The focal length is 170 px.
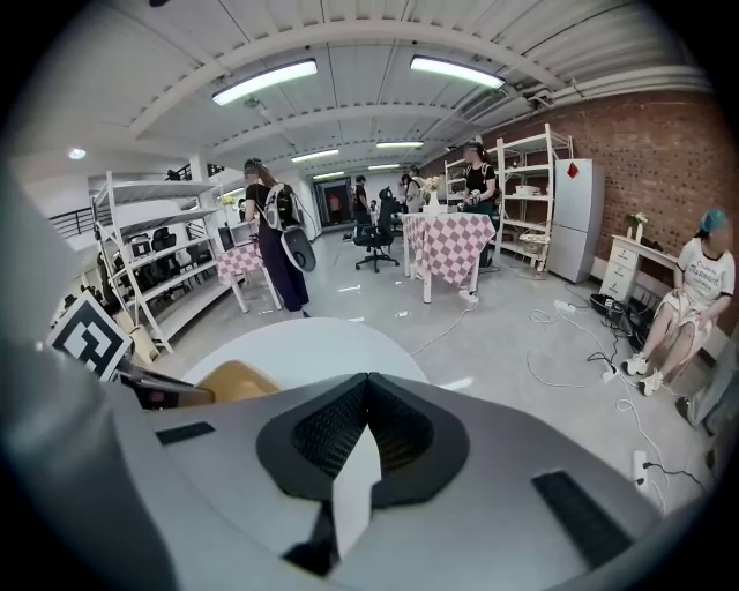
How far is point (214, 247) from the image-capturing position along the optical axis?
254.5 centimetres

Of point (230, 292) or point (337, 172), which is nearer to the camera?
point (230, 292)

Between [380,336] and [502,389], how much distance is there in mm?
912

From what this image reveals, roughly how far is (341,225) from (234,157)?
3.720 meters

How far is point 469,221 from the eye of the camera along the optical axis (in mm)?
1232

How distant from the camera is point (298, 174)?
464.5 cm

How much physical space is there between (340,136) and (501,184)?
3729 millimetres

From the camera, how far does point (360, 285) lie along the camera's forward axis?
2.125 metres

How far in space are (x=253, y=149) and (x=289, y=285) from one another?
3.966 metres

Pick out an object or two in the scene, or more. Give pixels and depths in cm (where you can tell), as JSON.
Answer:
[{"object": "seated person", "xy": [699, 282]}, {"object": "container", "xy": [236, 379], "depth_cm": 18.7}, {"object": "brick wall", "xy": [647, 150]}, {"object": "table", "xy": [313, 339], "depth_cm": 34.8}]

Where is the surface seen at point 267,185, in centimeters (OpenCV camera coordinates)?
(-92.6, -97.4, 128.7)

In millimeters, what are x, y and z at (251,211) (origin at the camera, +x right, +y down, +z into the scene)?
(-1022, -702, 1246)

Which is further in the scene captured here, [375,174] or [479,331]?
[375,174]

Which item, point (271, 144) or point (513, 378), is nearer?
point (513, 378)

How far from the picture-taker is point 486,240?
1311mm

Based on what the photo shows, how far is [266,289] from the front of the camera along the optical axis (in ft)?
7.949

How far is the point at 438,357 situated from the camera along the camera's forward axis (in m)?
1.028

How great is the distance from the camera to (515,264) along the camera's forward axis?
6.978ft
